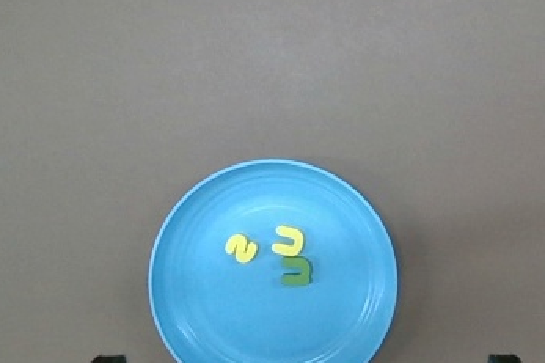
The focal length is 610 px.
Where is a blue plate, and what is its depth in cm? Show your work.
Position in the image: (272, 327)
Endpoints: (148, 282), (396, 282)
Size in pixels = 396 - 148 = 248 px
Real size ≈ 19.7 cm
Depth = focal length × real size / size in pixels = 610 × 19.7 / 248 = 48.5 cm
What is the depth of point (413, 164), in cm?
50.8
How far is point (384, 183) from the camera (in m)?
0.508
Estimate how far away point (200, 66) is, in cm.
50.1
